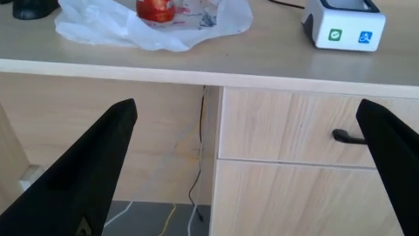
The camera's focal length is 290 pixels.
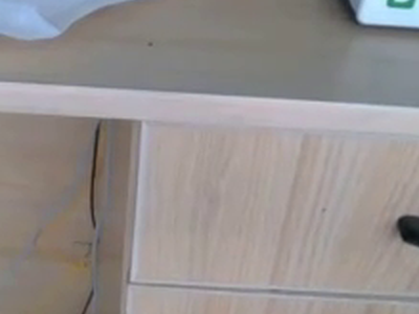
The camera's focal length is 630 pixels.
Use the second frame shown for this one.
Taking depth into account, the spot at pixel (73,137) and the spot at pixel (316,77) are 22.9 in apart.
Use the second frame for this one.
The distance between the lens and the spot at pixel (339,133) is 13.7 in.
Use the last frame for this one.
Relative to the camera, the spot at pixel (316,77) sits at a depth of 13.9 in.
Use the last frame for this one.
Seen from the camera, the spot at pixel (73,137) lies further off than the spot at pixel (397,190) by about 19.7 in.
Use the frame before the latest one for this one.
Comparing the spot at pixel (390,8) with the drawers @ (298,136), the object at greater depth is the spot at pixel (390,8).
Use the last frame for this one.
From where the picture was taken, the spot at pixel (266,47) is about 14.9 in away.
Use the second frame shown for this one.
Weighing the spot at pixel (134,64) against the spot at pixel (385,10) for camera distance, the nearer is the spot at pixel (134,64).
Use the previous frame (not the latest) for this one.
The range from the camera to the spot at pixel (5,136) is 40.1 in.
